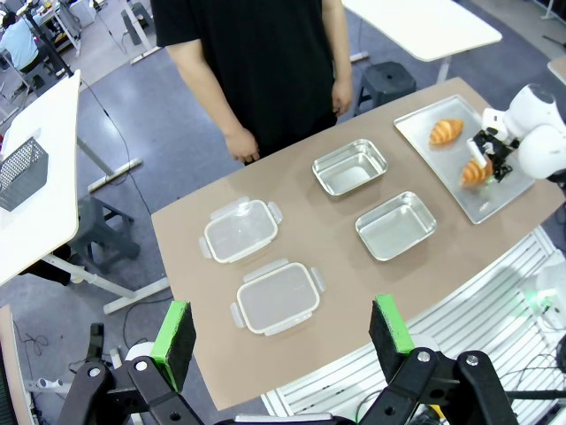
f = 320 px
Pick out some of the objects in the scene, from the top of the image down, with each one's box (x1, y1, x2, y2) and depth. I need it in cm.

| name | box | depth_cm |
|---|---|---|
| dark gray stool | [355, 62, 417, 116] | 163.4 |
| metal tray | [394, 96, 534, 224] | 78.8 |
| black mesh basket | [0, 137, 49, 212] | 102.7 |
| metal tray | [312, 139, 387, 197] | 89.9 |
| metal tray | [356, 192, 436, 261] | 80.0 |
| dark gray stool | [69, 197, 141, 273] | 161.3 |
| clear plastic lid | [200, 198, 281, 263] | 85.9 |
| clear plastic lid | [232, 259, 324, 335] | 76.9 |

